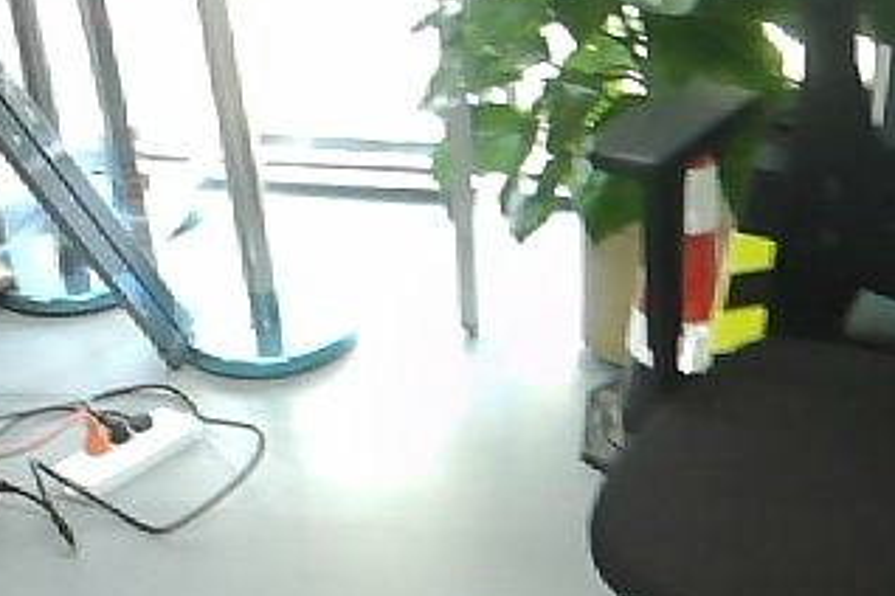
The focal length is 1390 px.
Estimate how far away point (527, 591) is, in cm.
172.9
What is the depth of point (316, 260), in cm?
259.1
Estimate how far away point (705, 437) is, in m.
1.20
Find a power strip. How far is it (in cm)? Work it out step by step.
Location: (175, 431)
Edges: (72, 482), (193, 416)
Size in the image = √((193 - 72)² + (482 - 416)²) = 138 px
Real size ≈ 20.5 cm
Depth = focal length · real size / size in the image = 1390 · 20.5 / 138 = 206.5 cm
